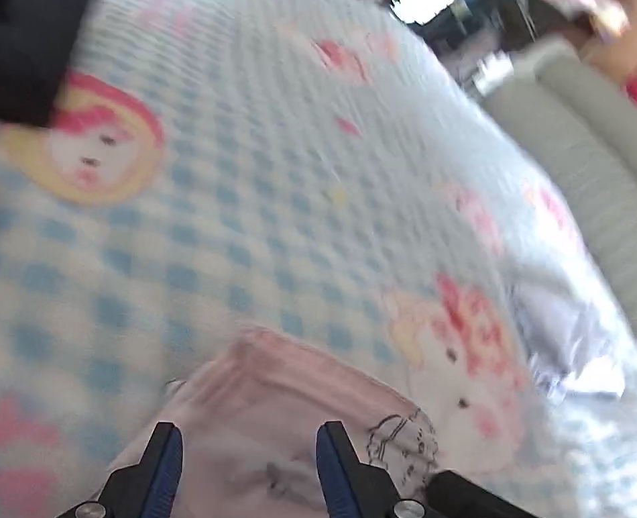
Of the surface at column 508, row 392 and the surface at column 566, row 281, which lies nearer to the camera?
The surface at column 508, row 392.
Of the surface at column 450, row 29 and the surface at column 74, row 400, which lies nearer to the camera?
The surface at column 74, row 400.
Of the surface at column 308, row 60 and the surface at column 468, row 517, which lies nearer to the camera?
The surface at column 468, row 517.
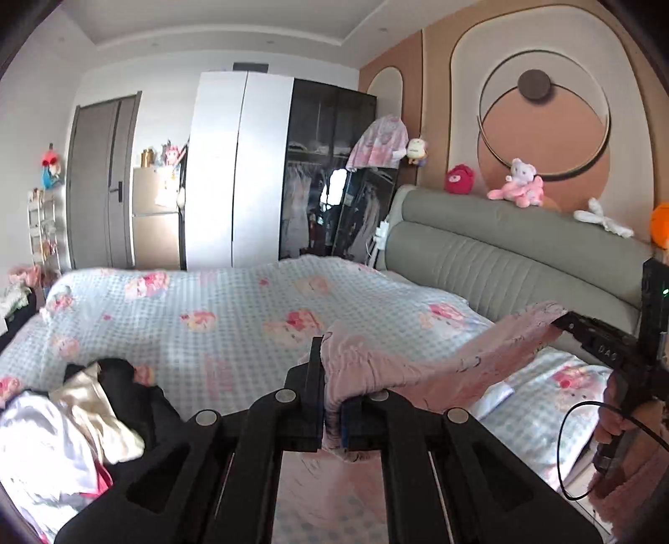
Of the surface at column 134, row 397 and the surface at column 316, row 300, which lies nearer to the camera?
The surface at column 134, row 397.
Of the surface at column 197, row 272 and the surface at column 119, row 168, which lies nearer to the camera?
The surface at column 197, row 272.
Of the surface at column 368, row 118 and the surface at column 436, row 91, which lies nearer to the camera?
The surface at column 436, row 91.
